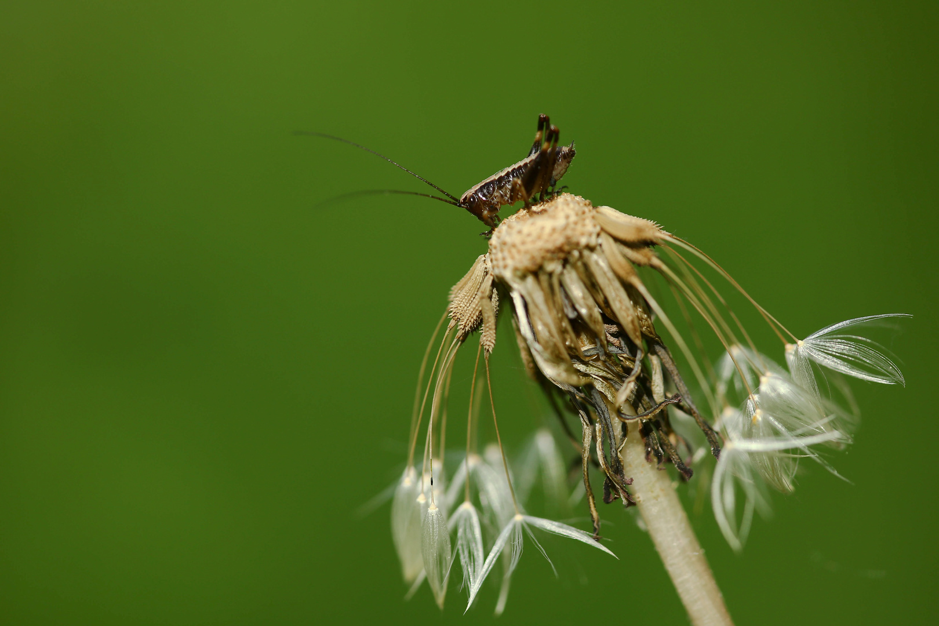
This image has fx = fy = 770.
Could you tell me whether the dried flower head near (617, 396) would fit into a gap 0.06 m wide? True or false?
True.
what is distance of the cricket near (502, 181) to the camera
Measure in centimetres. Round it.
3 cm.
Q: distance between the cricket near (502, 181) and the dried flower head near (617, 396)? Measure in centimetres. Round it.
1 cm.
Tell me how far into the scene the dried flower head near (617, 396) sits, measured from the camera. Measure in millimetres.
34 mm.
